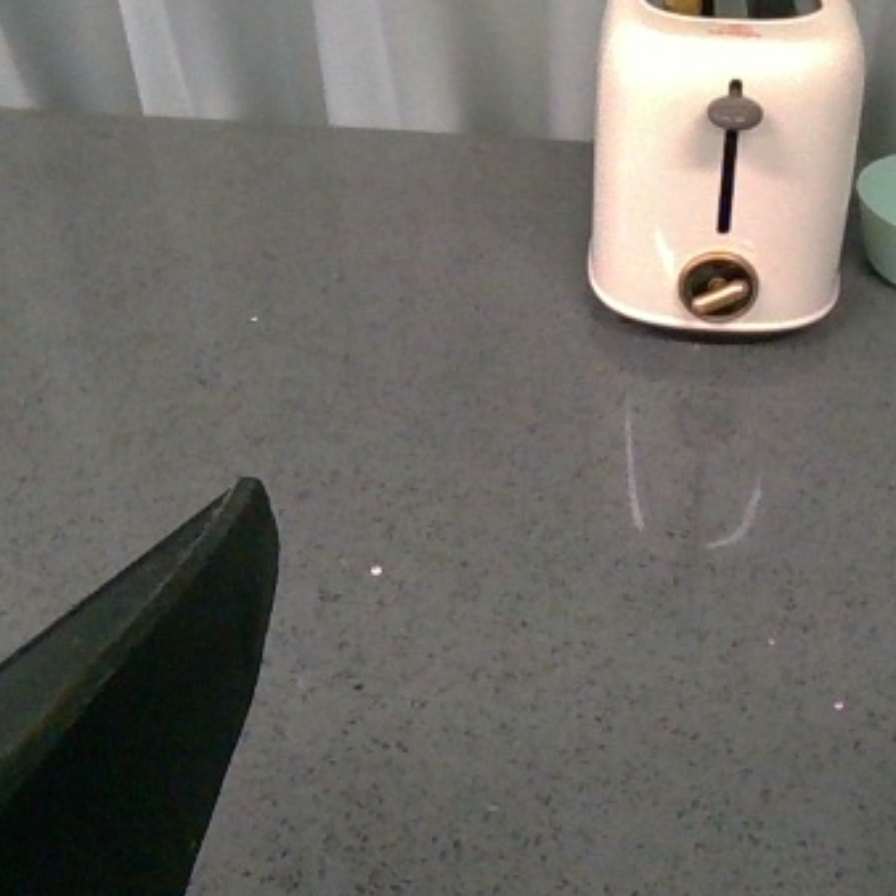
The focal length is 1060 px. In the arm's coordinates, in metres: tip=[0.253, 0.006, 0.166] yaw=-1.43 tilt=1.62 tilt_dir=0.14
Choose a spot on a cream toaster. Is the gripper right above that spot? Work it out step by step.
Cream toaster: at (727, 120)
Spot straight below the gripper: below the picture
Offset right in the picture ≈ 0.054 m
Offset up in the picture ≈ 0.370 m
Picture right, in the arm's axes = (cos(yaw), sin(yaw)) = (cos(-1.43), sin(-1.43)) = (0.140, -0.990)
Picture up, in the arm's axes = (-sin(yaw), cos(yaw)) = (0.990, 0.140)
Move = offset right × picture right + offset up × picture up = 0.054 × (0.140, -0.990) + 0.370 × (0.990, 0.140) = (0.374, -0.002) m
Target = tip + move = (0.253, 0.006) + (0.374, -0.002) = (0.627, 0.004) m
Distance to move = √(0.374² + (-0.002)²) = 0.374 m
Lined up (within 0.02 m)? 0.374 ≥ 0.02, so no
